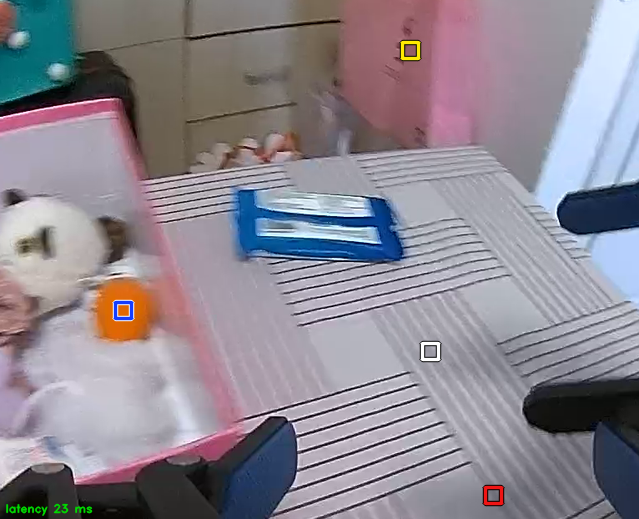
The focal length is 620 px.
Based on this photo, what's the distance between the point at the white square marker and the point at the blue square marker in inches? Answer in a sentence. The direct distance between the point at the white square marker and the point at the blue square marker works out to 8.1 in.
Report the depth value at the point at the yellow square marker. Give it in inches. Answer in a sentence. In camera coordinates, the point at the yellow square marker has a depth of 36.9 in.
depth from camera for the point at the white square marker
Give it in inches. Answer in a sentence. The point at the white square marker has a depth from the camera of 16.4 in.
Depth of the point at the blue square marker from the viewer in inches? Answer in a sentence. The photo places the point at the blue square marker at a depth of 14.7 in.
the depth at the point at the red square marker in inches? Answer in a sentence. The point at the red square marker appears at a camera distance of 13.2 in.
